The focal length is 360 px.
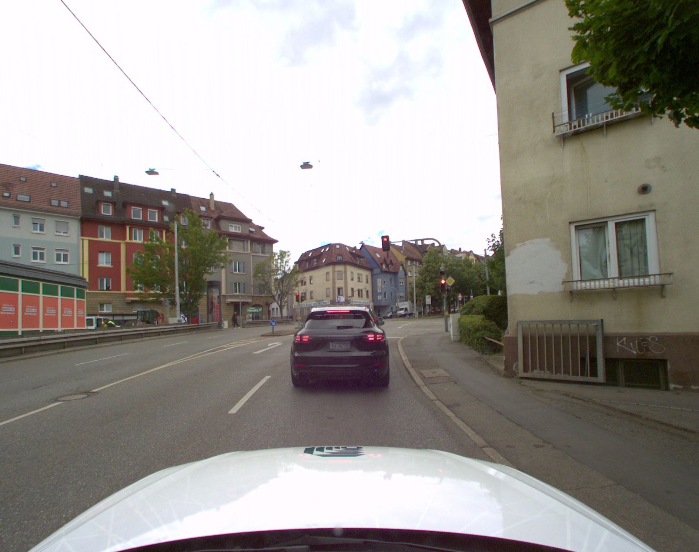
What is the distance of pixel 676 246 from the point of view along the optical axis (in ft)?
21.1

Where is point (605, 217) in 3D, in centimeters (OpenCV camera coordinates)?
(463, -102, 699)

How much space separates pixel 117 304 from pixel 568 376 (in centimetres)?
5060

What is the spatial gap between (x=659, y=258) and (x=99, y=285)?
57608mm

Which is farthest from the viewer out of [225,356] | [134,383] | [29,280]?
[29,280]

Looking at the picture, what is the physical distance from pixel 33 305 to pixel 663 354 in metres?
21.7

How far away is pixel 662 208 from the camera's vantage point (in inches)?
259

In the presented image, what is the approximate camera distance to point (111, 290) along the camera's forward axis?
1733 inches

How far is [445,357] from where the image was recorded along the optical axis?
9794 mm

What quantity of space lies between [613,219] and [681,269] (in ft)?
4.30

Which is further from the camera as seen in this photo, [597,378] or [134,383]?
[134,383]

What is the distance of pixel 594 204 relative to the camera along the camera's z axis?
707 centimetres

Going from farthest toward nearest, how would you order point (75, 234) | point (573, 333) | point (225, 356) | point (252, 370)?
point (75, 234), point (225, 356), point (252, 370), point (573, 333)

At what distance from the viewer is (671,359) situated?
6.17m

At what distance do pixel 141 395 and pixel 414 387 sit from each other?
5.18 m

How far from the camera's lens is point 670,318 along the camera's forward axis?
249 inches

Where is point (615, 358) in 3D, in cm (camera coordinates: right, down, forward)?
(486, 153, 680)

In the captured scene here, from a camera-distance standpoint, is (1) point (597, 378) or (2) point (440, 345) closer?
(1) point (597, 378)

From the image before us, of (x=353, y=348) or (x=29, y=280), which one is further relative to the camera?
(x=29, y=280)

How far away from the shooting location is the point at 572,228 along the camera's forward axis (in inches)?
286

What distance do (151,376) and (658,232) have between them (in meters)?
10.6

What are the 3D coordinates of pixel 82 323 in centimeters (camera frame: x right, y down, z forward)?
(-1484, 262, 1881)

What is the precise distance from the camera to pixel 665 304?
21.0 feet
